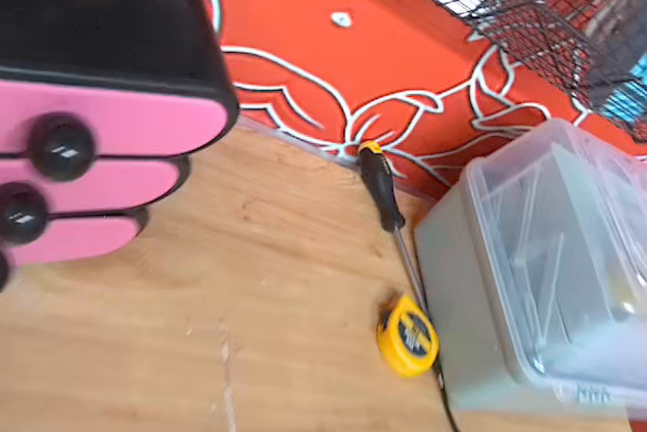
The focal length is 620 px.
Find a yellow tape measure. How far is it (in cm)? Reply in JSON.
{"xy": [408, 334], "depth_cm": 57.1}
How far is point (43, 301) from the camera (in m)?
0.391
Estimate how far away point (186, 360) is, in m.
0.434
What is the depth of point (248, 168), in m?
0.574
